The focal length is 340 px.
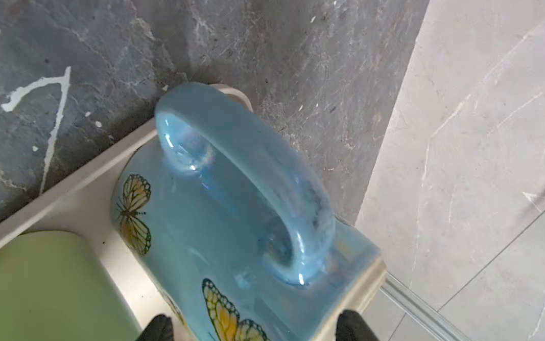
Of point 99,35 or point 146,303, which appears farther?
point 146,303

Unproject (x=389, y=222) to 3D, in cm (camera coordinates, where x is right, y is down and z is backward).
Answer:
(24.6, 9.8, -75.1)

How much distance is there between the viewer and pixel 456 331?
2.686 feet

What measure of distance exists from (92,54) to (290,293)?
0.111m

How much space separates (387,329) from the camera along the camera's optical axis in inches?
33.27

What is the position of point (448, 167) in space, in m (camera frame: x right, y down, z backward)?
(0.275, -0.006, -0.554)

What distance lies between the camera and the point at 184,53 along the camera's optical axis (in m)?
0.159

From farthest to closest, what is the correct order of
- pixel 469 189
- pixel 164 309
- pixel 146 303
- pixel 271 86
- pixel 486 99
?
1. pixel 469 189
2. pixel 486 99
3. pixel 164 309
4. pixel 146 303
5. pixel 271 86

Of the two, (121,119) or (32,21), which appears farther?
(121,119)

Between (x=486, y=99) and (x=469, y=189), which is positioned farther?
(x=469, y=189)

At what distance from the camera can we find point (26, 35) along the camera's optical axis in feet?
0.346

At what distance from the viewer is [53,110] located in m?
0.126

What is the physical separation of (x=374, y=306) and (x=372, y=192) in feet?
0.983

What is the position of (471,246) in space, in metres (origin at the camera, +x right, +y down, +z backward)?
(0.343, 0.119, -0.625)

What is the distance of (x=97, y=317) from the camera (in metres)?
0.134

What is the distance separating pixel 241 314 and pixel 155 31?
112 millimetres

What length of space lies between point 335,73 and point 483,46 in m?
0.233

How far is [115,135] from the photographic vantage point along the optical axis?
0.155 metres

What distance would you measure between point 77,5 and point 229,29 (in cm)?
7.7

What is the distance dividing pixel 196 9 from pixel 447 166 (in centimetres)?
51.2

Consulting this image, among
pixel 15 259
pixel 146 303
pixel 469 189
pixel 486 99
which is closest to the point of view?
pixel 15 259

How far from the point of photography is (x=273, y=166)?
0.107 metres

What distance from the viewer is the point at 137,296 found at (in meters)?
0.239
